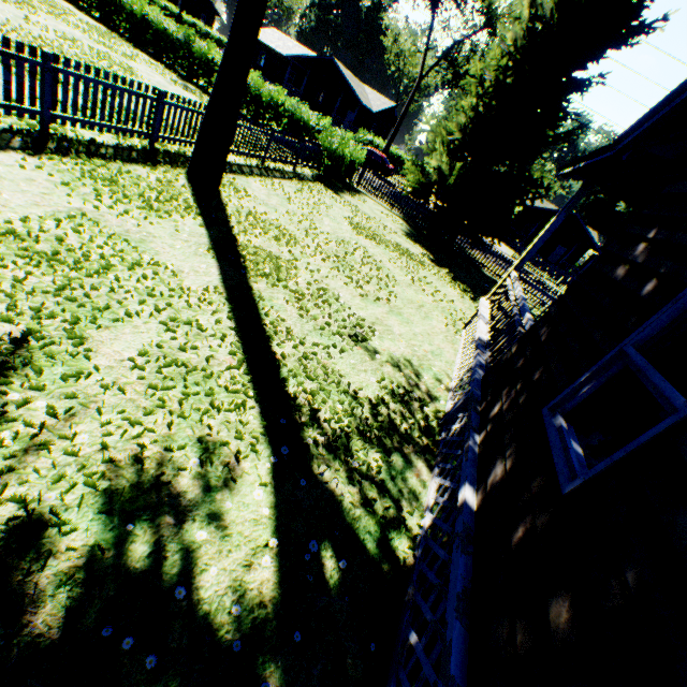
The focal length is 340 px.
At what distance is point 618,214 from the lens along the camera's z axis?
5212 cm

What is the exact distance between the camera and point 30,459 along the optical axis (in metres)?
2.65

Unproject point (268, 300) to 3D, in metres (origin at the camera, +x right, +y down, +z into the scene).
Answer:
(-1.32, -0.77, 6.10)

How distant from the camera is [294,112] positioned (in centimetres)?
1914

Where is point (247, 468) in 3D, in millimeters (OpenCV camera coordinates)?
(-969, 1261, 3465)

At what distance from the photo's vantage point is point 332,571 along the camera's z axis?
10.2ft

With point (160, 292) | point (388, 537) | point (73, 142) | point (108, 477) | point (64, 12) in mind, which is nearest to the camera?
point (108, 477)

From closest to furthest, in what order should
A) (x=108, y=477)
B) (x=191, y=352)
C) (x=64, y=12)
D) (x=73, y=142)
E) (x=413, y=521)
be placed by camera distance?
(x=108, y=477), (x=413, y=521), (x=191, y=352), (x=73, y=142), (x=64, y=12)

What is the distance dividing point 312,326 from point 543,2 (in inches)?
693

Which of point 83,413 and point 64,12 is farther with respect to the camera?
point 64,12

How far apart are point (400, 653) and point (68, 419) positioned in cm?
343

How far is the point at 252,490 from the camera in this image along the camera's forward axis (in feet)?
10.9

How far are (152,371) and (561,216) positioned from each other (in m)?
9.11

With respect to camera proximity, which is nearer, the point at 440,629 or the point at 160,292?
the point at 440,629

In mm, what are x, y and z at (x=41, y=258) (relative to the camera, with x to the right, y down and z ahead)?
(-3732, -1054, 4242)

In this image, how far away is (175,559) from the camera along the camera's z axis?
262cm

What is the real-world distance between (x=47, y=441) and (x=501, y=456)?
3863 mm

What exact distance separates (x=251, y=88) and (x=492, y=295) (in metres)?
18.9

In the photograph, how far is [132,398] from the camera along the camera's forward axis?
11.3ft

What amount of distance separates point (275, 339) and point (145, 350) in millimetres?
1842

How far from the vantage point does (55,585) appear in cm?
221

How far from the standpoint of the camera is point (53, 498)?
8.16ft
